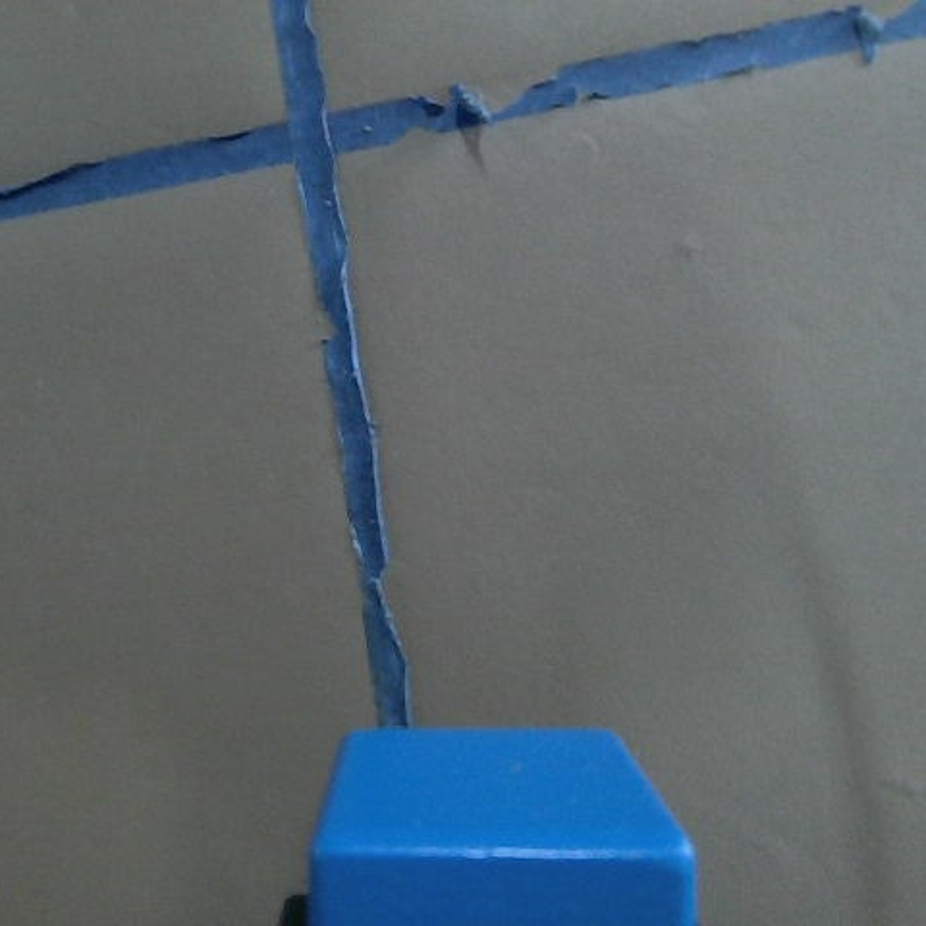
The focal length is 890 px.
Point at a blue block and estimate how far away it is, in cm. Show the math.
Location: (450, 828)
Edges: (319, 827), (678, 827)
Size in the image = 678 - 319 = 359 px
True size: about 4.2 cm
Depth = focal length * true size / size in the image = 890 * 4.2 / 359 = 10.4 cm
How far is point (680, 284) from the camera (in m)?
0.199
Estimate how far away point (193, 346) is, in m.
0.211
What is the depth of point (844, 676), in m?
0.194
